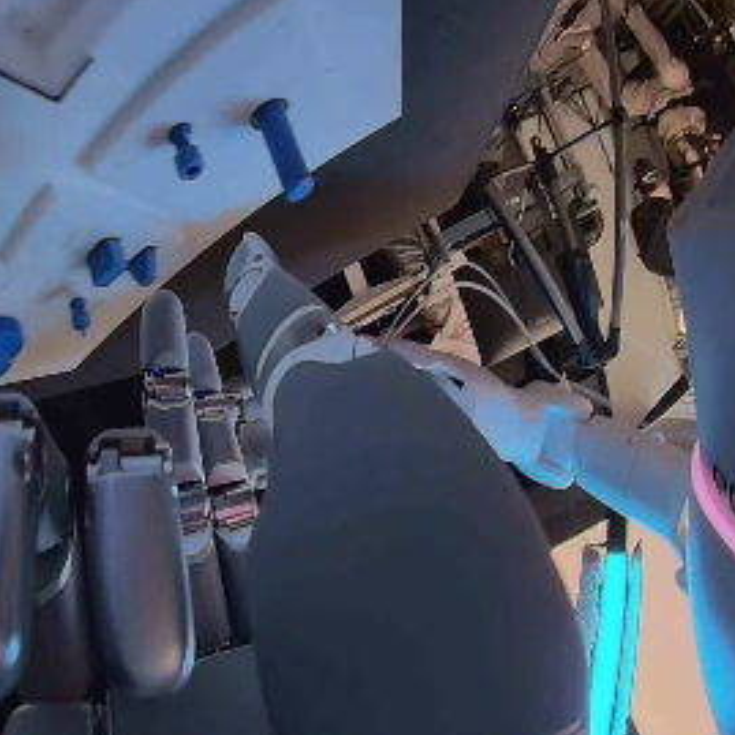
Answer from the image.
(1) Measure how far point <274, 219> and point <618, 547> are from each other. (Unit: metres) Leave out the unit.
Solution: 0.697
(2) dist point <28, 266> to point <162, 200> (metres)? Leave out the unit.
Solution: 0.085
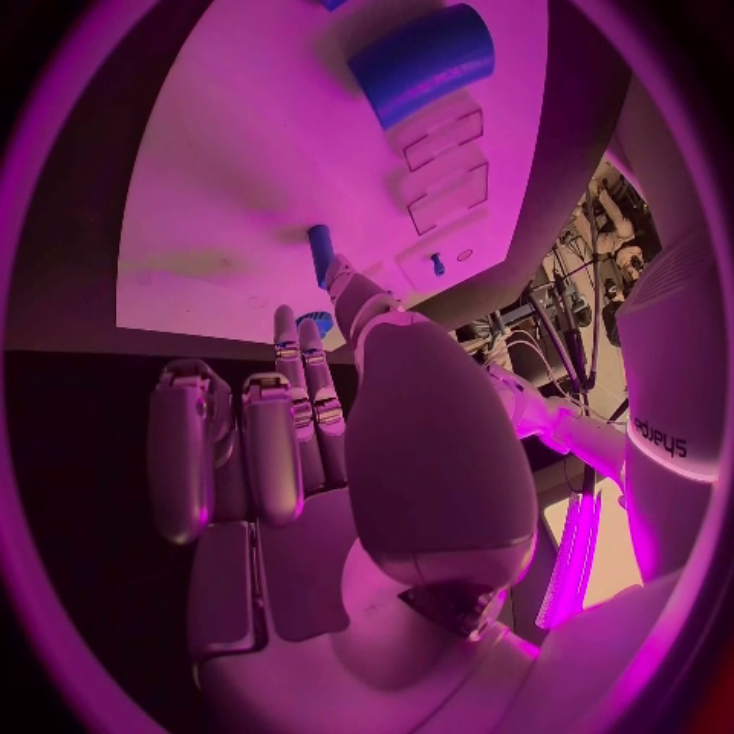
(3) Measure how far the blue peg near <321, 256> and point <389, 217> are from each other. (Unit: metres) Leave out the unit.
Solution: 0.073
(4) dist point <338, 199> to point <523, 194> (metres)? Leave out the unit.
Solution: 0.203
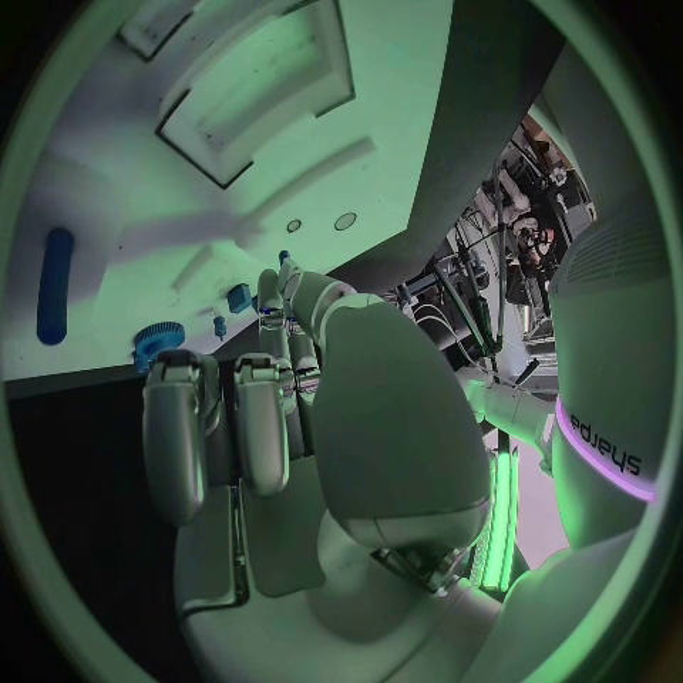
(5) Measure how far point <198, 209> and point <399, 158> are from each other. (Unit: metres) Leave out the unit.
Solution: 0.145
(6) dist point <289, 178> to point <394, 208> (metres)? Leave out the unit.
Solution: 0.133
